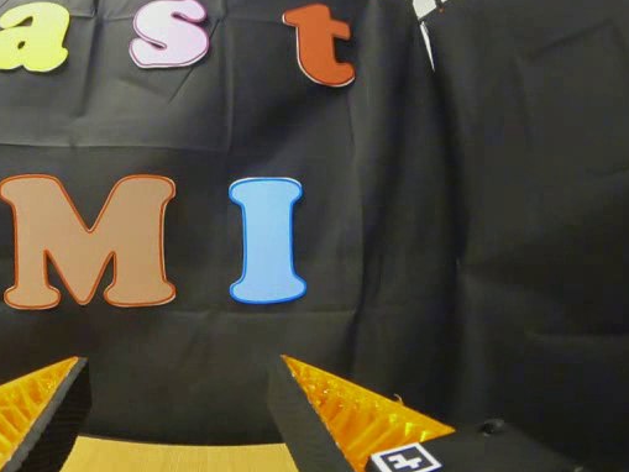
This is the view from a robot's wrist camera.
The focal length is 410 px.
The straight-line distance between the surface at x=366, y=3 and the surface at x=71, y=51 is 84.6 cm.
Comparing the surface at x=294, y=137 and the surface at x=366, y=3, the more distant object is the surface at x=366, y=3.
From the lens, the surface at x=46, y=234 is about 62.8 cm away.
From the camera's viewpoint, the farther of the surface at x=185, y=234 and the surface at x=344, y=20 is the surface at x=344, y=20.
